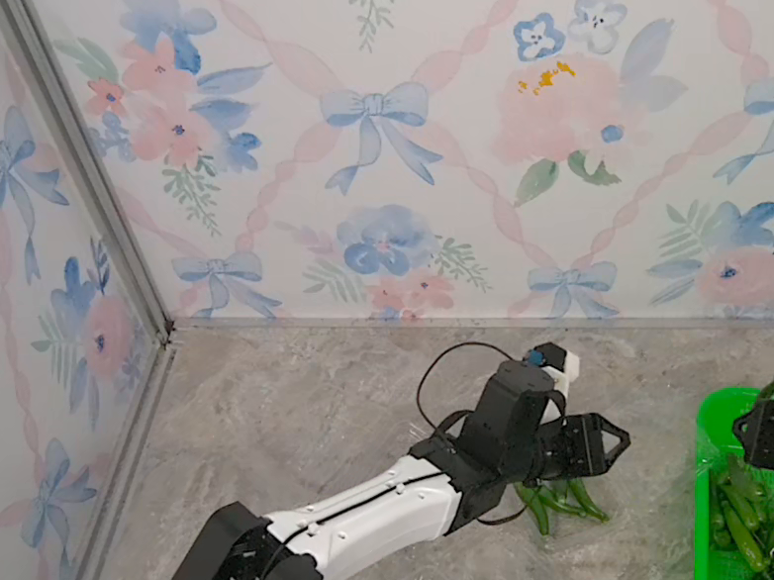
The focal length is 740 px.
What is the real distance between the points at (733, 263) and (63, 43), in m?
0.98
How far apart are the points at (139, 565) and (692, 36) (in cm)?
96.9
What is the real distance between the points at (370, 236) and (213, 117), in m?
0.27
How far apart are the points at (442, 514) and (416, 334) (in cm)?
63.1
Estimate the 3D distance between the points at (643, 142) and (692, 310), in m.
0.34
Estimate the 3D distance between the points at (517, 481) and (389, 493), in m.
0.21
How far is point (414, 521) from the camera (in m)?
0.57
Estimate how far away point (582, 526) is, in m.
1.00
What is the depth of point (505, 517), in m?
0.62
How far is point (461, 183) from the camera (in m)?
1.06
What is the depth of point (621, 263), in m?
1.18
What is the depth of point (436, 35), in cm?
90.9
